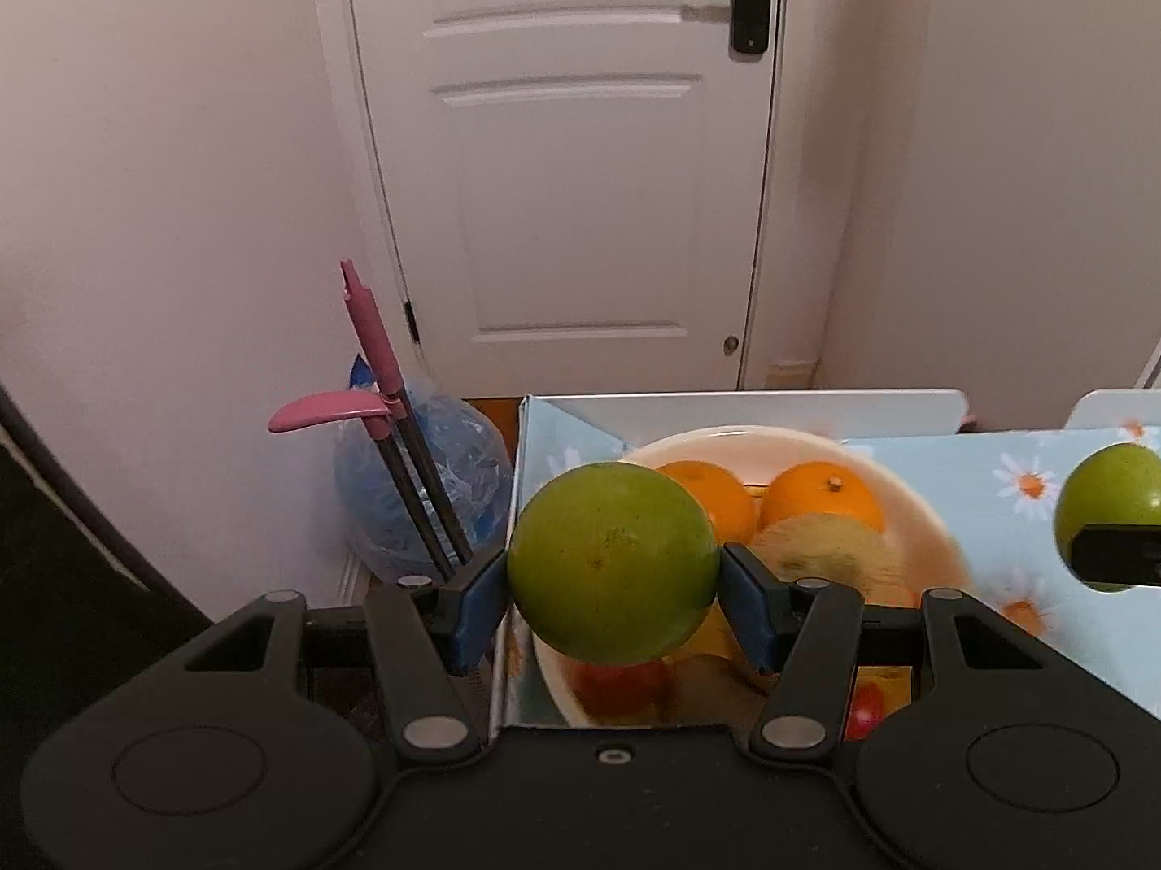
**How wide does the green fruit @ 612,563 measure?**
4.8 centimeters

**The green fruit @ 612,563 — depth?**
12.5 centimeters

